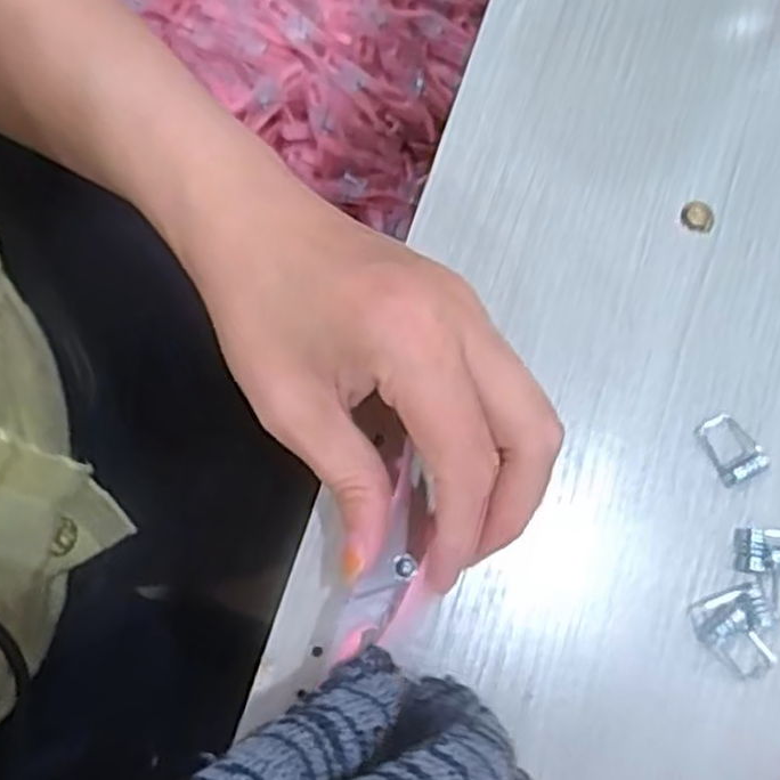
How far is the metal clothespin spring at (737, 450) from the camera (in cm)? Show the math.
Opposite edges: (713, 416), (751, 480)
True size ≈ 2.5 cm
Size in the image = √((751 − 713)² + (480 − 416)²) = 74 px
Focal length ≈ 880 px
Depth = focal length × true size ÷ size in the image = 880 × 2.5 ÷ 74 = 29.7 cm
